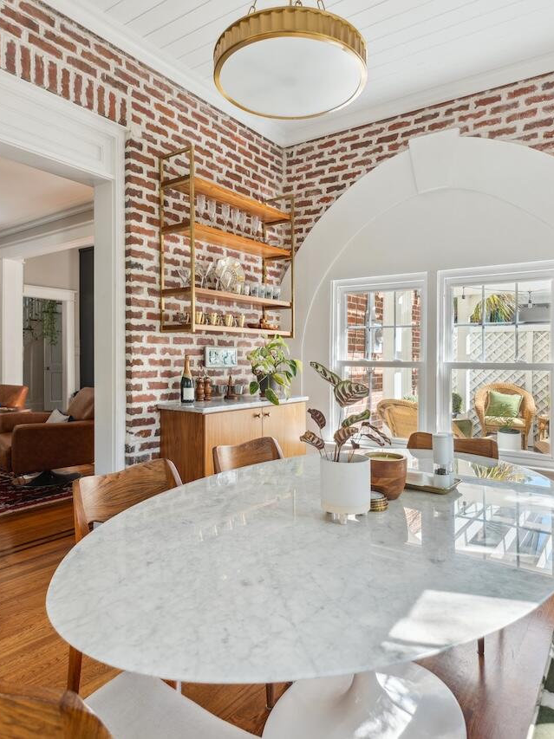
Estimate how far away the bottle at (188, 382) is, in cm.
302.0
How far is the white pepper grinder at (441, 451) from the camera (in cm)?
181.5
